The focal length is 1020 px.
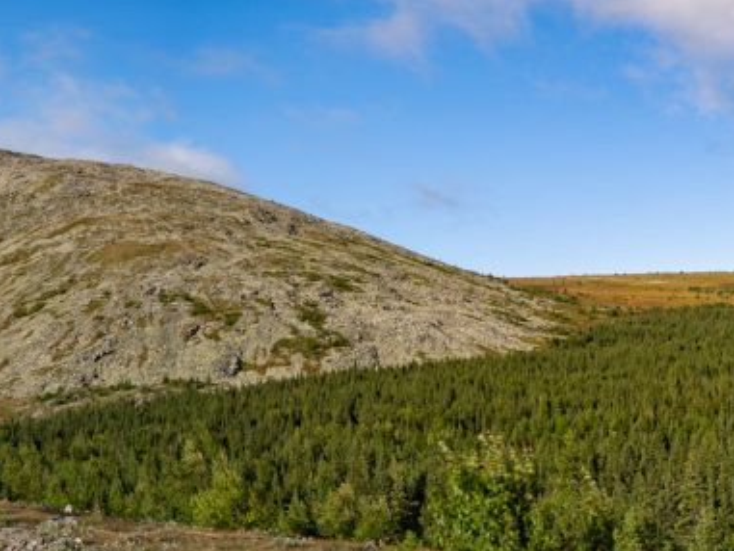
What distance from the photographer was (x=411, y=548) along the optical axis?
264 feet

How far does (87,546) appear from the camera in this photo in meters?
74.8

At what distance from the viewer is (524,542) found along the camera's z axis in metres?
38.8

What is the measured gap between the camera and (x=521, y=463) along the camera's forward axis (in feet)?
130

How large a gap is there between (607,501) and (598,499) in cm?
71

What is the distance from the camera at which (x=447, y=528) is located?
1612 inches

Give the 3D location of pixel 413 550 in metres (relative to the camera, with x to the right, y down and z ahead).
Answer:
(3.32, 20.99, 78.77)

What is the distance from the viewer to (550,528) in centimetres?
3964

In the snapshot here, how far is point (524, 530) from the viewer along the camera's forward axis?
129 feet

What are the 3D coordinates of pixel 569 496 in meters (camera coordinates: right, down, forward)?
(7.67, 8.55, 40.62)

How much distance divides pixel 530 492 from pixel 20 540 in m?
47.8

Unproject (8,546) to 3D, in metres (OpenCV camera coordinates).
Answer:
(-26.31, 19.97, 72.35)

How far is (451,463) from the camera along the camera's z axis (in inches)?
1596

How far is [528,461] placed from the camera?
131 ft
